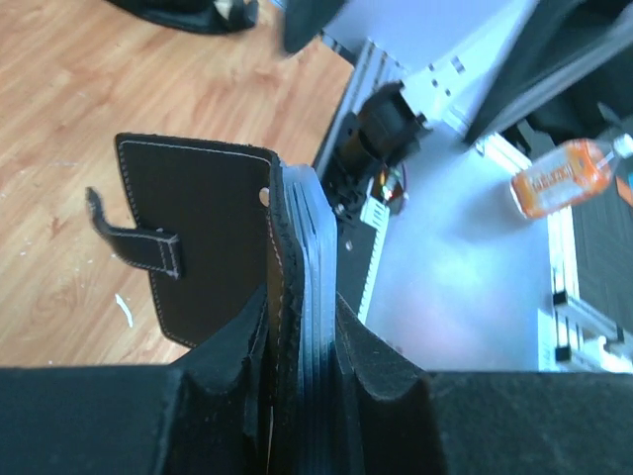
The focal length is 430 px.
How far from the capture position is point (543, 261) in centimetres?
82.0

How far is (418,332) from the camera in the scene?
22.77 inches

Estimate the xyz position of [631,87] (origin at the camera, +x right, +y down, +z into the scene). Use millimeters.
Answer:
(1525, -726, 2089)

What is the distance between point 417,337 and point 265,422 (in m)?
0.50

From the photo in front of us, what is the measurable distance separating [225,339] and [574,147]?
0.82m

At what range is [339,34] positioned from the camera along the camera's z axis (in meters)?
0.81

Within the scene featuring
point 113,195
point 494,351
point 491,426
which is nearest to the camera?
point 491,426

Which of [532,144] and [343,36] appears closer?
[343,36]

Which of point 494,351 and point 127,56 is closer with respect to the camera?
point 127,56

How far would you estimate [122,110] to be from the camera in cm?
47.5

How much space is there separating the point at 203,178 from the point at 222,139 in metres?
0.38

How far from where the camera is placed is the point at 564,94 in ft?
7.37

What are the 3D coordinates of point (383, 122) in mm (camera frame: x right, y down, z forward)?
(80, -139, 519)

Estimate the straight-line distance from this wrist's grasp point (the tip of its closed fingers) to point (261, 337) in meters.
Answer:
0.05

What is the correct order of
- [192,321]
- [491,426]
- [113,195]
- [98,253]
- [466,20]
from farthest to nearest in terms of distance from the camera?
[466,20] → [113,195] → [98,253] → [192,321] → [491,426]

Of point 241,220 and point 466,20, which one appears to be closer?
point 241,220

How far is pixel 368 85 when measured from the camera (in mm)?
744

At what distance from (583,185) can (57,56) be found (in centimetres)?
80.3

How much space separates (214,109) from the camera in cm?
54.6

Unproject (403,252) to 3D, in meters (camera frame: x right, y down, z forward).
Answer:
(0.125, 0.022, 0.623)

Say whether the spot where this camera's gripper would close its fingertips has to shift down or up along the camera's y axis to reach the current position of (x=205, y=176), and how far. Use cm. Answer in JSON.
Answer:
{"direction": "up", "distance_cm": 4.5}

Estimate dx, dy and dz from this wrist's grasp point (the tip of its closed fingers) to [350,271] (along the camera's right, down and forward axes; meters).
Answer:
(0.048, 0.024, 0.405)

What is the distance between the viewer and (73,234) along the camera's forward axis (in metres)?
0.40

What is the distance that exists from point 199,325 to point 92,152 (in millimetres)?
317

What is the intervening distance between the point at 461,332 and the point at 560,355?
0.23 m

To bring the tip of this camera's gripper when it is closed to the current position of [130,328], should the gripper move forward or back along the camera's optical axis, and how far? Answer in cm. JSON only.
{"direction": "forward", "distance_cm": 24.3}

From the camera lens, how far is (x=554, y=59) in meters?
0.13
